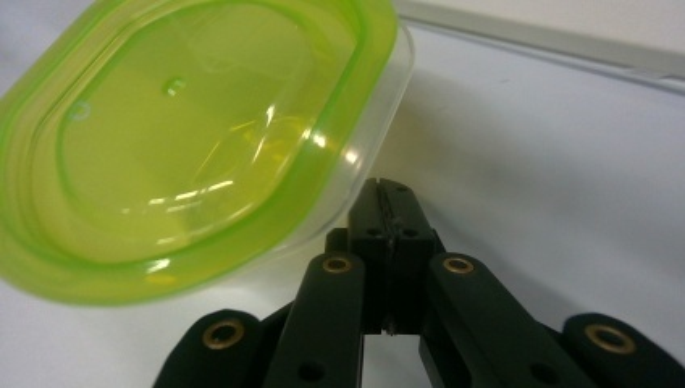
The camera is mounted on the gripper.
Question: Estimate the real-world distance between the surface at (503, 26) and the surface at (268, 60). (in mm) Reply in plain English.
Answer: Estimated: 103 millimeters.

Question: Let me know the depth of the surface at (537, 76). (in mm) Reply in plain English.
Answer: About 129 millimeters from the camera.

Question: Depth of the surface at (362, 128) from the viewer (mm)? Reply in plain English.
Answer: 128 millimeters from the camera.

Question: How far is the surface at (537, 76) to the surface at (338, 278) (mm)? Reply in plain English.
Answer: About 112 millimeters.

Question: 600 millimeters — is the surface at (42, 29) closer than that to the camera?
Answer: yes

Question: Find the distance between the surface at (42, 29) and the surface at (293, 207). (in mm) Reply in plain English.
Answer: Looks like 265 millimeters.

